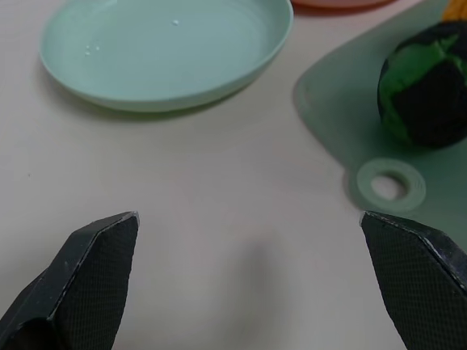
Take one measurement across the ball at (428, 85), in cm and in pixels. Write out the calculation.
Physical size ~ 5.8 cm
Endpoints: (428, 27), (428, 147)
Size in the image = 147 - 27 = 120 px
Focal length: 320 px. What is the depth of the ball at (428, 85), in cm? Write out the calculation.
Distance = focal length * physical size / size in the image = 320 * 5.8 / 120 = 15.5 cm
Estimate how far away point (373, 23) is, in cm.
26.2
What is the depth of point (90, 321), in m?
0.07
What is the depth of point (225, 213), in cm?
16.9
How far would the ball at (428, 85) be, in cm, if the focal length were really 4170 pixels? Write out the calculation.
Distance = focal length * physical size / size in the image = 4170 * 5.8 / 120 = 201.6 cm
